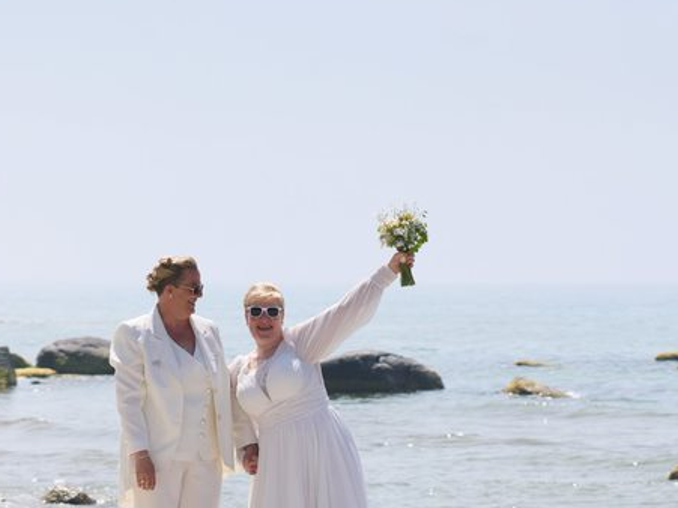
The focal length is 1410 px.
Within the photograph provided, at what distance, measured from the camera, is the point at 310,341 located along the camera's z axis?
26.5 feet

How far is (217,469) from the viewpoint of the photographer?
26.6 ft

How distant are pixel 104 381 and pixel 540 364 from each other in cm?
1615

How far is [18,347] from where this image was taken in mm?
66843

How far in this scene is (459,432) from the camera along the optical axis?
27132 mm

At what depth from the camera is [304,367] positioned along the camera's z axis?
318 inches

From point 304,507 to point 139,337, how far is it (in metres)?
1.35

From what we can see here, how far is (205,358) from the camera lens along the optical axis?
8040mm

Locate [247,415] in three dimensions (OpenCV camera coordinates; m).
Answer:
(-0.54, 0.95, 8.21)

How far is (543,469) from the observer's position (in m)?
21.3

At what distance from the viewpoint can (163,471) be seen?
314 inches

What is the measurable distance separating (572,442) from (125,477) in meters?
17.9

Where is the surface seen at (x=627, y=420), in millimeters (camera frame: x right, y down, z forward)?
(6097, 3515, 29831)

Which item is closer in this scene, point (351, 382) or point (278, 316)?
point (278, 316)

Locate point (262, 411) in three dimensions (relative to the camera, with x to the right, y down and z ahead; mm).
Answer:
(-440, 902, 8059)

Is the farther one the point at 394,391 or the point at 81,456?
the point at 394,391

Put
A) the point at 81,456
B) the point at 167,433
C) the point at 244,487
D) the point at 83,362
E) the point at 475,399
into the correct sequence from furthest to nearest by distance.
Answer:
the point at 83,362
the point at 475,399
the point at 81,456
the point at 244,487
the point at 167,433

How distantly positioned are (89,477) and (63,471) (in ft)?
2.64

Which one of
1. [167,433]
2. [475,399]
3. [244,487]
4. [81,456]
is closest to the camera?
[167,433]

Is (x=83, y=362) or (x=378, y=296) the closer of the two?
(x=378, y=296)

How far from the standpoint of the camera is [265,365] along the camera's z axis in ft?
26.4

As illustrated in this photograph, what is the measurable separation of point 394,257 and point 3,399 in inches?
1098

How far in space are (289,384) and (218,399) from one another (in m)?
0.44
